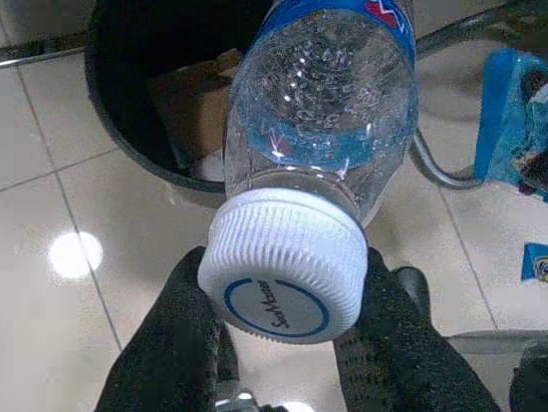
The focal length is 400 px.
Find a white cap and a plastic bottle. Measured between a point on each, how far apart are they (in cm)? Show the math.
White cap: pixel (284, 264), depth ≈ 6.3 cm
Plastic bottle: pixel (320, 127), depth ≈ 9.5 cm
Difference in the image plane ≈ 3.3 cm
Depth difference = 9.5 - 6.3 = 3.2 cm
Straight-line distance = √(difference in the image plane² + depth difference²) = √(3.3² + 3.2²) = 4.6 cm
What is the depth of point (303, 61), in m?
0.10
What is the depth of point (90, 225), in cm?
61.2
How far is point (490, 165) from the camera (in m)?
0.25
